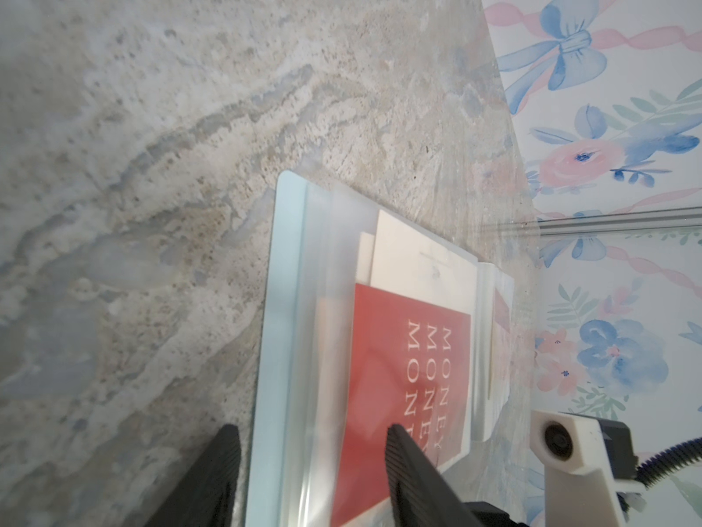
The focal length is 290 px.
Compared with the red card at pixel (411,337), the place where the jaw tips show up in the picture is lower.
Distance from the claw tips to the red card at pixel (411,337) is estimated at 3.3 inches.
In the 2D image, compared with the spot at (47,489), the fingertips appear higher.
